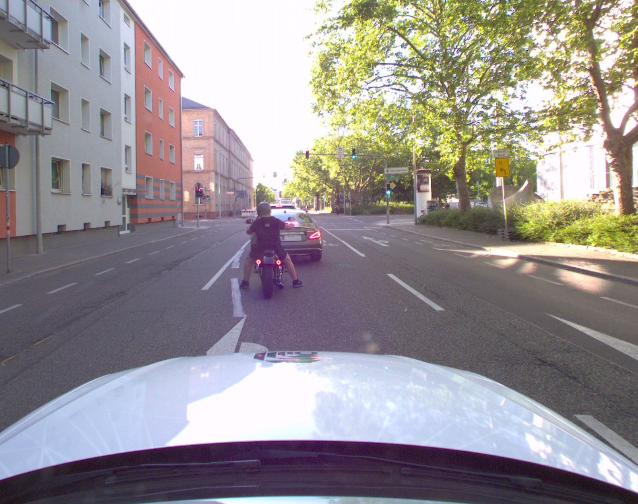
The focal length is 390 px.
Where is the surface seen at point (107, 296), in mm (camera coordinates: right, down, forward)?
(-3898, 796, 6944)

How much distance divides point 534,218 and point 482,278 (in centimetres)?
761

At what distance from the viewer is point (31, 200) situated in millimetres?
12009

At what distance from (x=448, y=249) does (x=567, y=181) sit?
58.5ft

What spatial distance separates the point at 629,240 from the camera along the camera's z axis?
1089cm

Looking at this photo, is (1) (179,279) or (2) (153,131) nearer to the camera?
(1) (179,279)

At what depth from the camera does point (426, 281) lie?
8055 millimetres

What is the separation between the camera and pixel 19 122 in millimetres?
9755

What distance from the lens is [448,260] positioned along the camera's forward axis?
11.2 metres

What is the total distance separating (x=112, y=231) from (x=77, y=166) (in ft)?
14.3

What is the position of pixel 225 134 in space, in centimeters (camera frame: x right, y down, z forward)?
(-1415, -1734, 5553)

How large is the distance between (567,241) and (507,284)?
681 cm

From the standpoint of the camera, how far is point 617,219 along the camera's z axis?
11799 millimetres

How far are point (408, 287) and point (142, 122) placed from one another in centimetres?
2036

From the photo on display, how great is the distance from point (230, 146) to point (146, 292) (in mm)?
55319

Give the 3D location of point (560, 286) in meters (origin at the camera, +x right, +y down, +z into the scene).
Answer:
(4.41, 0.57, 7.87)

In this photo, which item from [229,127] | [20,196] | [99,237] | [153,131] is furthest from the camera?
[229,127]

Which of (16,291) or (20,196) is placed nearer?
(16,291)

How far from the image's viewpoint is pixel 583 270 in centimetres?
969

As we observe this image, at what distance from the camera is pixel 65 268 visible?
1026cm

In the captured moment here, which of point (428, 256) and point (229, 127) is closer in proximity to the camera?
point (428, 256)

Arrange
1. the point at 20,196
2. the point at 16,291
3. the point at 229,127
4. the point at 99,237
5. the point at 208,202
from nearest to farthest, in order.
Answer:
the point at 16,291
the point at 20,196
the point at 99,237
the point at 208,202
the point at 229,127

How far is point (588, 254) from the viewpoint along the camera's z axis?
11.3 metres
